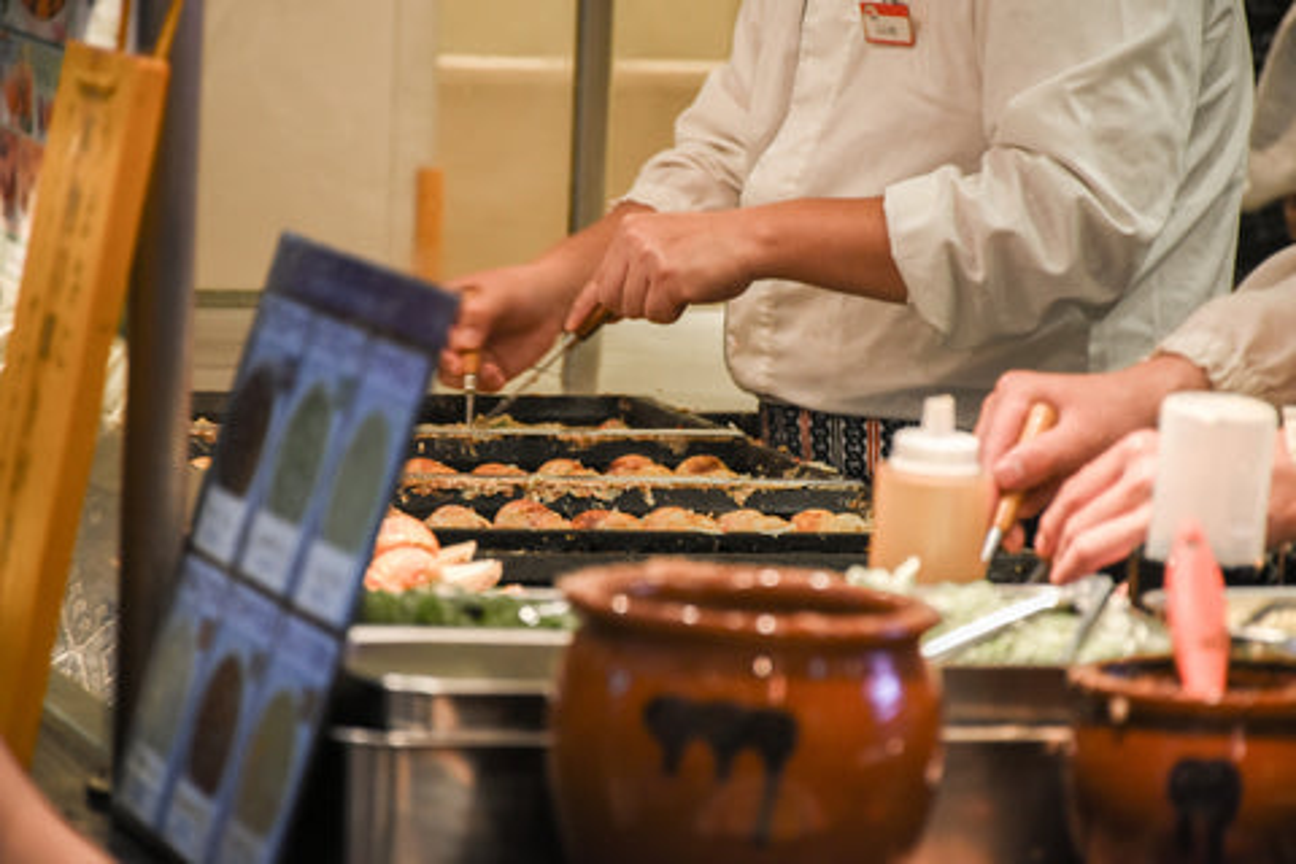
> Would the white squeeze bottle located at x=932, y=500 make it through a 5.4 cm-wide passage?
no
